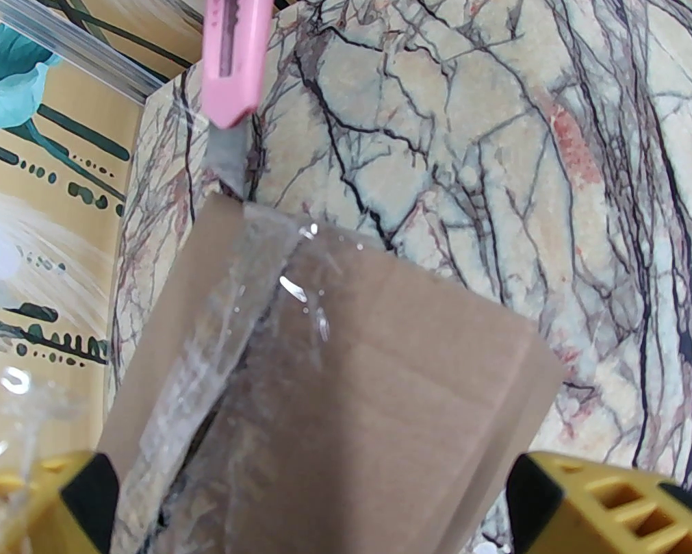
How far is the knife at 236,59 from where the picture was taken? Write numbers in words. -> Thirteen centimetres.
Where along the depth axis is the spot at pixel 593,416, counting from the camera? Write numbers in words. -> Twenty-two centimetres.
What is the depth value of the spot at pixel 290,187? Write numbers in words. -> Thirty-eight centimetres.
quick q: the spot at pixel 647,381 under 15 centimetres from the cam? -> No.
